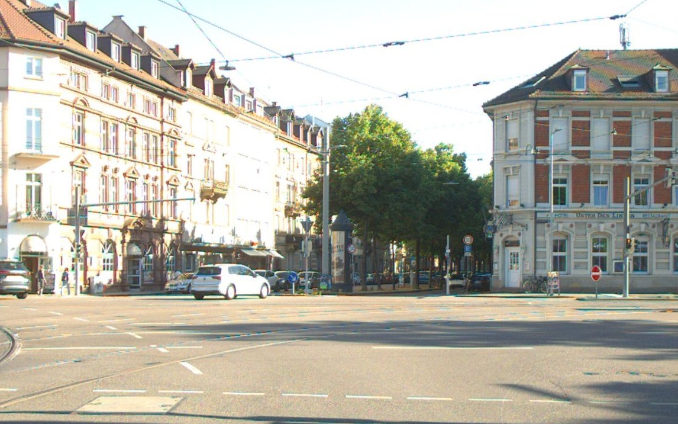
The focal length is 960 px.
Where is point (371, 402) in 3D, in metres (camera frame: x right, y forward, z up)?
(0.34, 10.10, -1.94)

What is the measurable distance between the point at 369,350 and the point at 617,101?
150 ft

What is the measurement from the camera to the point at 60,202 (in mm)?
59199

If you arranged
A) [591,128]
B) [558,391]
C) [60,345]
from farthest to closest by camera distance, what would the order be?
[591,128]
[60,345]
[558,391]

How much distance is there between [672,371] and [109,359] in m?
8.28

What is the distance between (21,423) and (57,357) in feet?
20.2

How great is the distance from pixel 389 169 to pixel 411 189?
8.03 ft

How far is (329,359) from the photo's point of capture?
14.5m

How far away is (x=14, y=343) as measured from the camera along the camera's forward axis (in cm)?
1734

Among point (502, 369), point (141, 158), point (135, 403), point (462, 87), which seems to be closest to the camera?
point (135, 403)

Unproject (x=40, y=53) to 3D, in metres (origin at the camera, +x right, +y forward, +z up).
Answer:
(-18.16, 58.51, 9.14)

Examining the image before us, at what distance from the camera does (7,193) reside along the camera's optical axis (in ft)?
188

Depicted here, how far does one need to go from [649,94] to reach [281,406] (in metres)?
53.1

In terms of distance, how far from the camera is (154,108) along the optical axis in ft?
238

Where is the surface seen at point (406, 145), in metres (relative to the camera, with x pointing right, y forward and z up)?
(4.90, 70.14, 4.61)

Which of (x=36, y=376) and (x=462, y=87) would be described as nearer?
(x=36, y=376)

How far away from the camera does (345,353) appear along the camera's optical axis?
15442 mm

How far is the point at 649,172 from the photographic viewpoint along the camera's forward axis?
58417mm

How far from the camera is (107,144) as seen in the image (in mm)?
65778

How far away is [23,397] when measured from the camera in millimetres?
10269

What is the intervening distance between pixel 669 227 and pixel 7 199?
40.0m

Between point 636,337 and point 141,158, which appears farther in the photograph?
point 141,158

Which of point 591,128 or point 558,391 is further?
point 591,128
